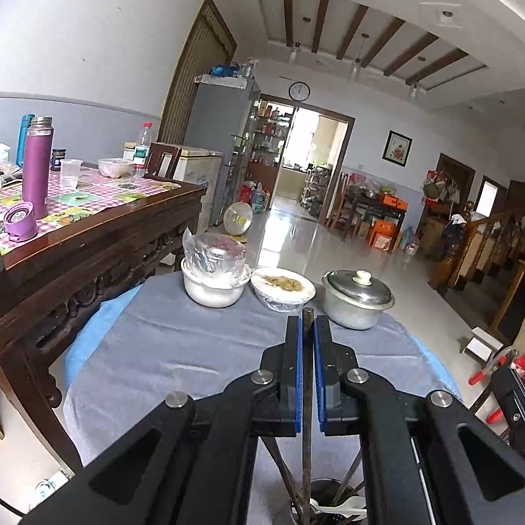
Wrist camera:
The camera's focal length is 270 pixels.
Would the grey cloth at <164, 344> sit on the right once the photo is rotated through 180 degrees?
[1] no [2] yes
2
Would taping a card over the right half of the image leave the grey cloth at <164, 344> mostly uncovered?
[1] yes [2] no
1
